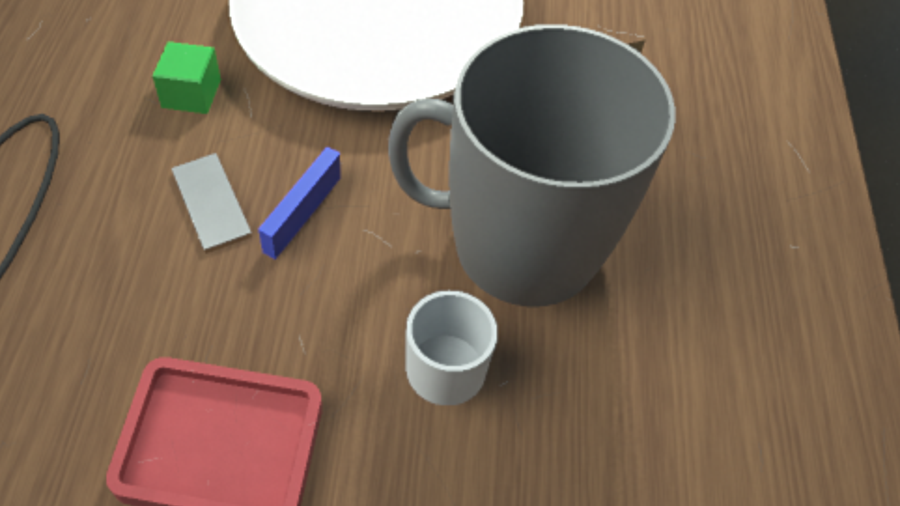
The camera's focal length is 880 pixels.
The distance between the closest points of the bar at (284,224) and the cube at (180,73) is 8.9 centimetres.
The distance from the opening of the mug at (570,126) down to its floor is 11.2 centimetres.
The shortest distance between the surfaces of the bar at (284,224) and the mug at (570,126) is 4.6 centimetres.
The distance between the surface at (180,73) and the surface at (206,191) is 7.6 centimetres.
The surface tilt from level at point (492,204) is 89°.
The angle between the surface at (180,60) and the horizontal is 0°.
